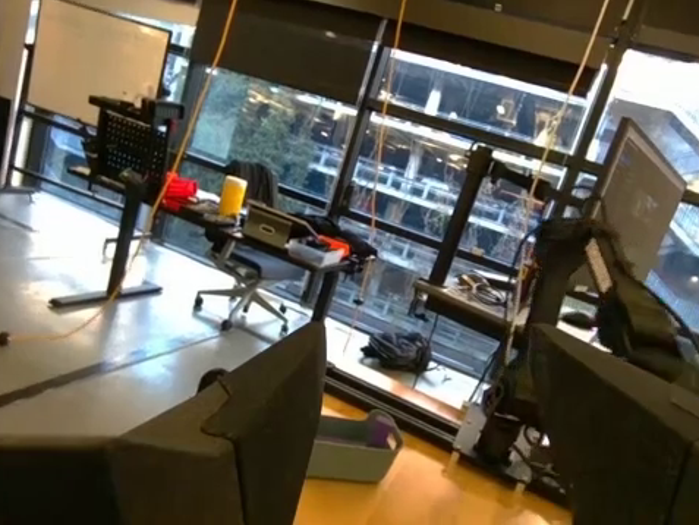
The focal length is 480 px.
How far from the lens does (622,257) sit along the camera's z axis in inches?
24.75

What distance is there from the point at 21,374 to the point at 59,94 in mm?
3049

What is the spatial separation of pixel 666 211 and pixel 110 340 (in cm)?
252.9

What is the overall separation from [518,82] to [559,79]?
0.280 metres

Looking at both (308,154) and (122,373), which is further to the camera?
(308,154)

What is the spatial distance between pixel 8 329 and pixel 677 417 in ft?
9.377

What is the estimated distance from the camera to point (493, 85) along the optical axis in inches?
129.24

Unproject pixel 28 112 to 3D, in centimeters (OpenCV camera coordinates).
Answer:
(-279.1, -131.1, 432.1)

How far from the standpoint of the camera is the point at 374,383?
885 mm

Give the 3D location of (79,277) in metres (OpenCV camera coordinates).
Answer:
(-1.737, 0.101, 3.178)

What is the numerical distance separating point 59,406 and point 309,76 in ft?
9.079

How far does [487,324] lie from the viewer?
119.1cm

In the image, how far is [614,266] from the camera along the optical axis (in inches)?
24.29

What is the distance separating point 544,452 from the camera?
0.738 metres

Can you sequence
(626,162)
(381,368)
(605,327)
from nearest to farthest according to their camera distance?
(605,327), (626,162), (381,368)

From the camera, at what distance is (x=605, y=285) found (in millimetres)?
603

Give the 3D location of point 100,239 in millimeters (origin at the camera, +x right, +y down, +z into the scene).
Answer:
(-1993, -181, 3944)

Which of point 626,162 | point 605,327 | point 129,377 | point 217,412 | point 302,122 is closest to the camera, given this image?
point 217,412

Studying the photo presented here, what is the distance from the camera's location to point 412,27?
3.351 m

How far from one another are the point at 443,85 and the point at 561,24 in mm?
860

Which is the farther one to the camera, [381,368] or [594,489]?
[381,368]

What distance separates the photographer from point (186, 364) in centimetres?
252.7
